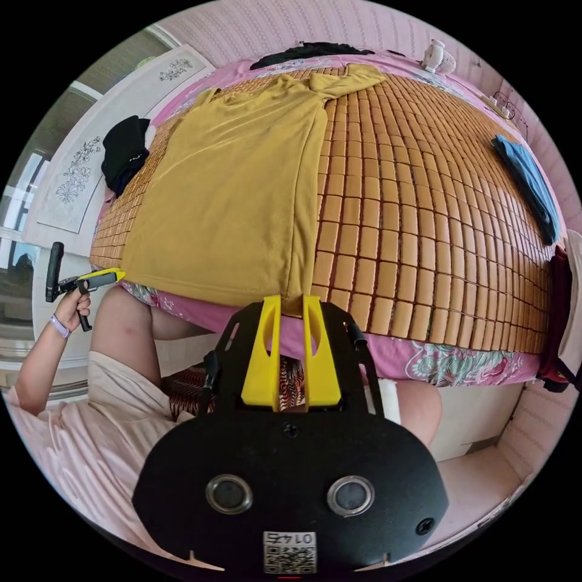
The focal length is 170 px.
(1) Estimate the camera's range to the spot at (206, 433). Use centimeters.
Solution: 4.1 cm
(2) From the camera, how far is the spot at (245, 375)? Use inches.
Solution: 2.6 in
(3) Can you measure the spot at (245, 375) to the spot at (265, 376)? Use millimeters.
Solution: 9 mm
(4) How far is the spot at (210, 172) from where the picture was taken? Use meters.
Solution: 0.251 m
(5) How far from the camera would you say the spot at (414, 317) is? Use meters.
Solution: 0.161 m
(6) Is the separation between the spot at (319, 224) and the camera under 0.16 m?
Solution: no
